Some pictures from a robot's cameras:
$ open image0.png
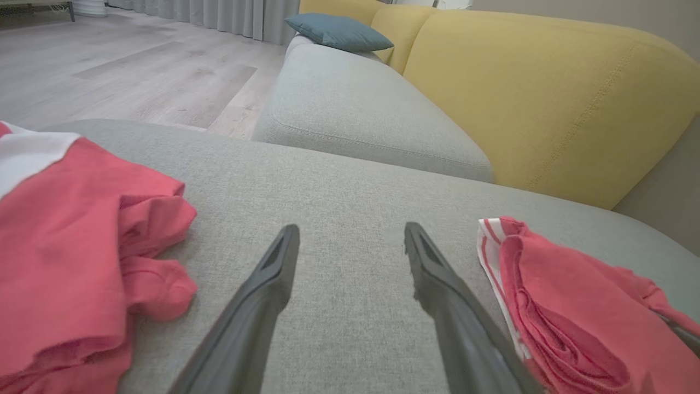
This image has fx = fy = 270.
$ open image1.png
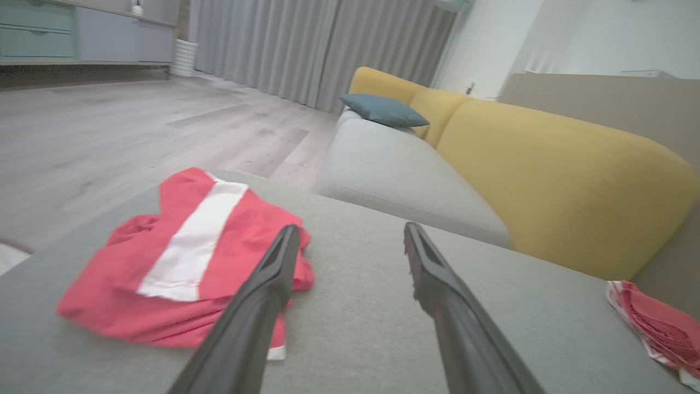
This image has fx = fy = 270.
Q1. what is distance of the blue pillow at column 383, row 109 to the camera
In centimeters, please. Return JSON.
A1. {"value_cm": 169.1}

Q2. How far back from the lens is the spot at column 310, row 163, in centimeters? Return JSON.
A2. {"value_cm": 171.2}

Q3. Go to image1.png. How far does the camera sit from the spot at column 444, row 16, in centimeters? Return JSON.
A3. {"value_cm": 318.1}

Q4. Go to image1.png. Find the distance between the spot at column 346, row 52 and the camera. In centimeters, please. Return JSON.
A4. {"value_cm": 339.7}

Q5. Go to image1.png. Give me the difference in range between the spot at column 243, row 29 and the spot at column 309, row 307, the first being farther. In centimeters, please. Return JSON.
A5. {"value_cm": 300.9}

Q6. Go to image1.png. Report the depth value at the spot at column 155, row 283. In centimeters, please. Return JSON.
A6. {"value_cm": 20.4}

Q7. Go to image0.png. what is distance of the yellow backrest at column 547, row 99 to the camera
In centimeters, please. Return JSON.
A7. {"value_cm": 57.0}

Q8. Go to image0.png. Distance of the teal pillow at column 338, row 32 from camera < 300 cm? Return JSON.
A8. {"value": true}

